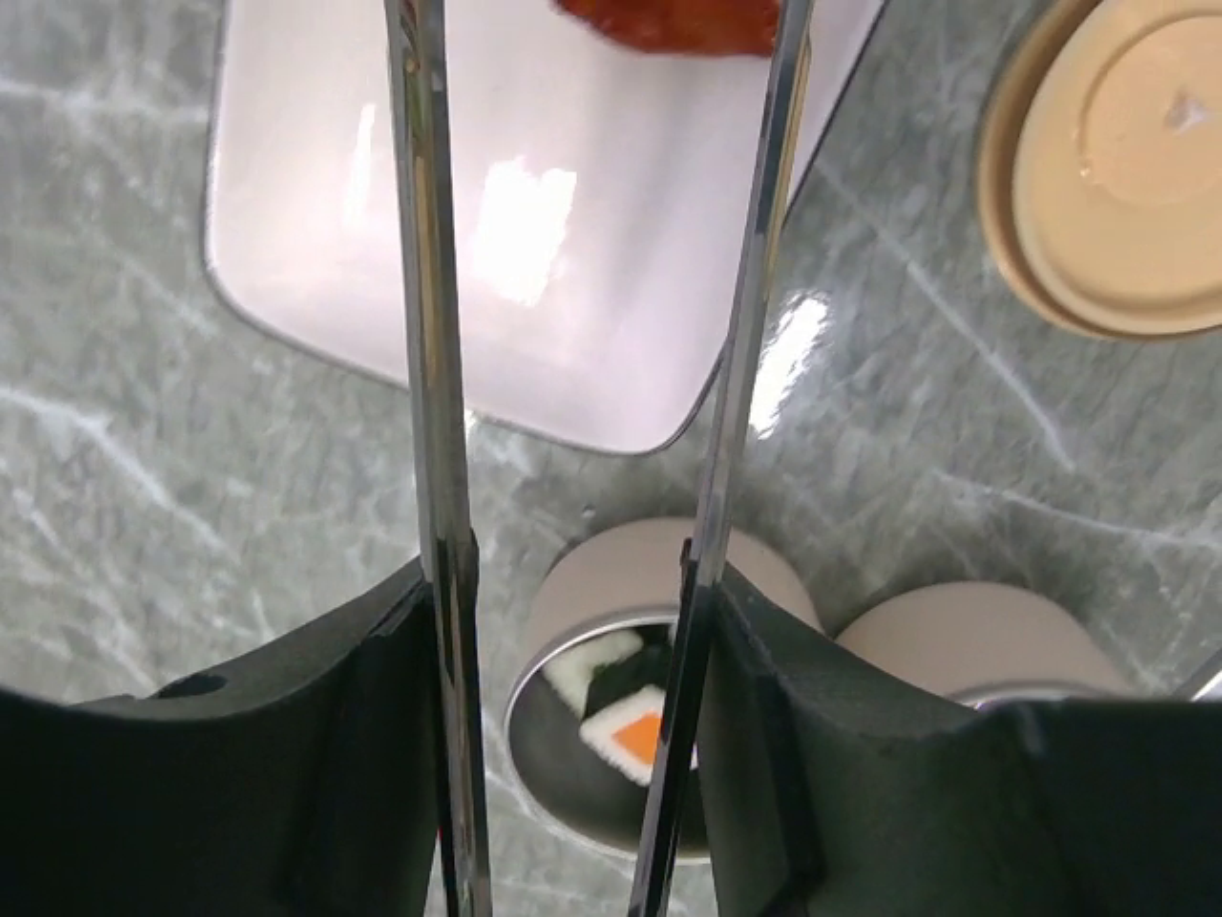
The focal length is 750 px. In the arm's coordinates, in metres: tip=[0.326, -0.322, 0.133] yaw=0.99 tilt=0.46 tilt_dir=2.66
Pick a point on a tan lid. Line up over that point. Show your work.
Tan lid: at (1117, 163)
Where the gripper would land: (607, 396)
Error right in the image ≈ 0.143 m
Error up in the image ≈ 0.070 m
Image right, in the arm's axes = (cos(yaw), sin(yaw)) = (cos(0.99), sin(0.99)) = (0.549, 0.836)
Image up, in the arm's axes = (-sin(yaw), cos(yaw)) = (-0.836, 0.549)
Move = error right × image right + error up × image up = 0.143 × (0.549, 0.836) + 0.070 × (-0.836, 0.549) = (0.020, 0.158) m
Goal = tip + move = (0.326, -0.322) + (0.020, 0.158) = (0.346, -0.164) m
Distance to move = √(0.020² + 0.158²) = 0.159 m
Already lined up (within 0.02 m)? 0.159 ≥ 0.02, so no
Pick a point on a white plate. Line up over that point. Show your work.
White plate: at (604, 161)
Where the gripper would land: (607, 396)
Error right in the image ≈ -0.002 m
Error up in the image ≈ 0.068 m
Image right, in the arm's axes = (cos(yaw), sin(yaw)) = (cos(0.99), sin(0.99)) = (0.549, 0.836)
Image up, in the arm's axes = (-sin(yaw), cos(yaw)) = (-0.836, 0.549)
Move = error right × image right + error up × image up = -0.002 × (0.549, 0.836) + 0.068 × (-0.836, 0.549) = (-0.058, 0.036) m
Goal = tip + move = (0.326, -0.322) + (-0.058, 0.036) = (0.268, -0.286) m
Distance to move = √((-0.058)² + 0.036²) = 0.068 m
Already lined up (within 0.02 m)? 0.068 ≥ 0.02, so no
